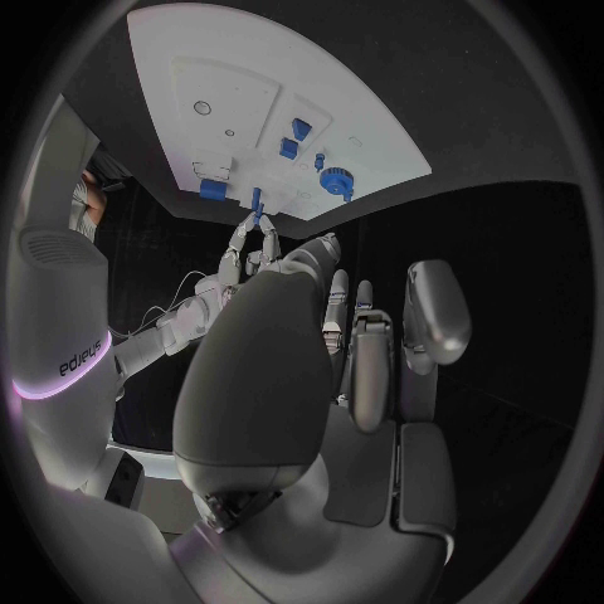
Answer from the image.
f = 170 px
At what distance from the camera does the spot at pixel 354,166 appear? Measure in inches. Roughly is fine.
8 inches

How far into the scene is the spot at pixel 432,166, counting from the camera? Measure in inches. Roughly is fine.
7 inches

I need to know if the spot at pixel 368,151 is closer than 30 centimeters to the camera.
yep

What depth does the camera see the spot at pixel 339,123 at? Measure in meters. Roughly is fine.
0.15 meters

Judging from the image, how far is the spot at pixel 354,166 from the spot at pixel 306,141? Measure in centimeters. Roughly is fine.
8 centimeters

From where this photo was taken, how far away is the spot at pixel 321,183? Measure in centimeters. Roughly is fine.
25 centimeters

